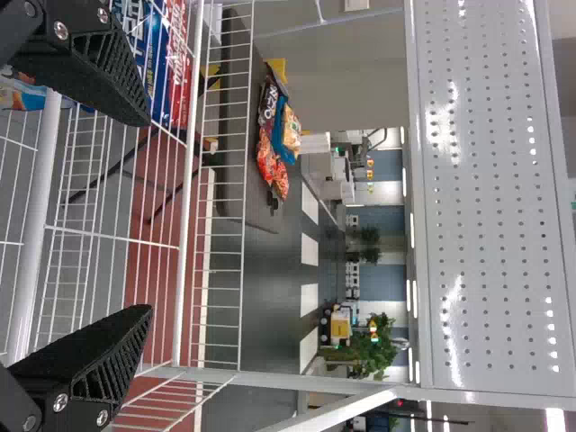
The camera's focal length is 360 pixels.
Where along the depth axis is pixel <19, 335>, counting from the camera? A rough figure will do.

about 0.28 metres

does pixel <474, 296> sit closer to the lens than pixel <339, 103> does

yes

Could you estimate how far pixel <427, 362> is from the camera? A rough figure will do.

about 0.45 metres

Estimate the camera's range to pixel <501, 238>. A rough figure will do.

about 0.45 metres

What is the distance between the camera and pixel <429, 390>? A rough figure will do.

about 0.44 metres

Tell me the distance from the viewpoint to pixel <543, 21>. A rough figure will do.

about 0.49 metres

